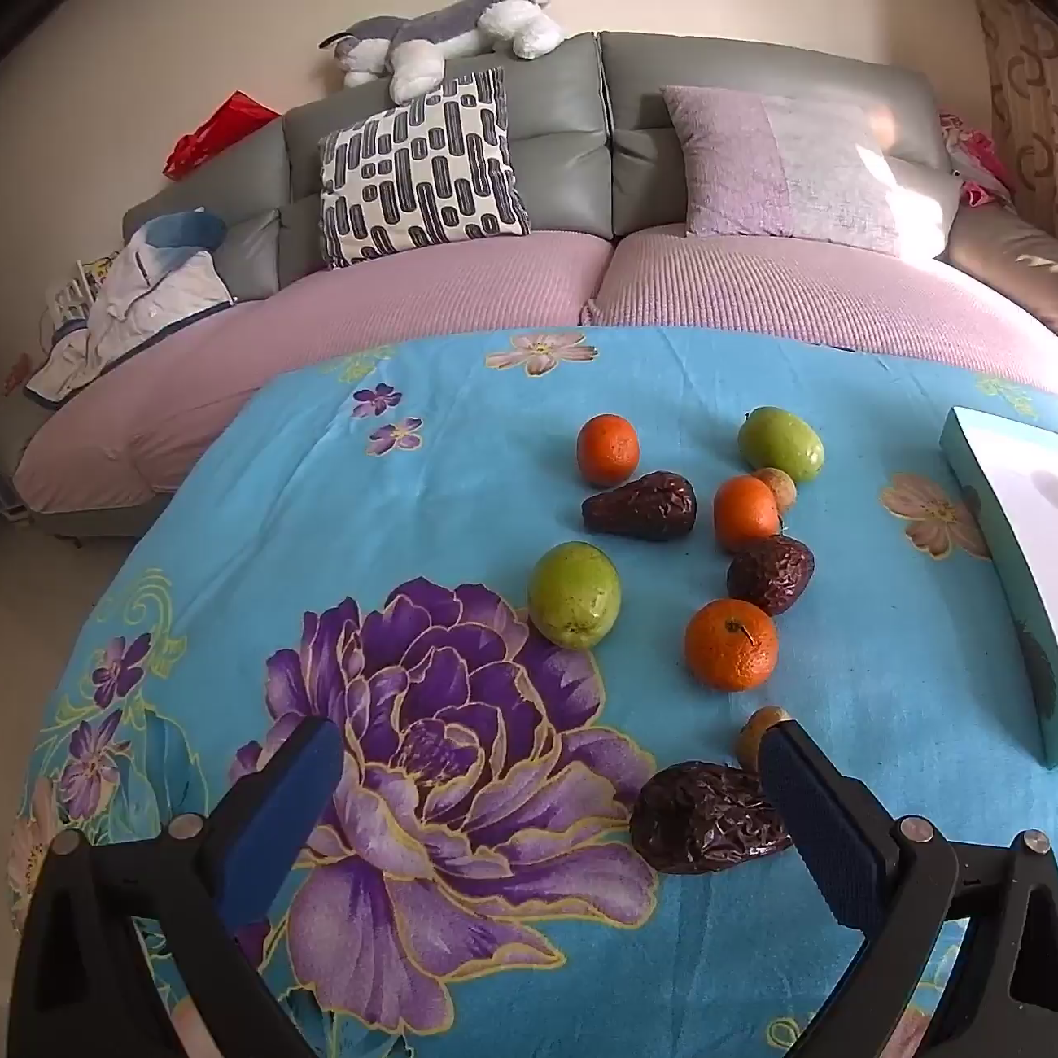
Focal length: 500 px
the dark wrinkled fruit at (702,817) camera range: 12.8 cm
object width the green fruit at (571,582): 3.6 cm
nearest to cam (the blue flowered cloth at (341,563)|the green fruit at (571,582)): the green fruit
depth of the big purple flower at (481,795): 16.8 cm
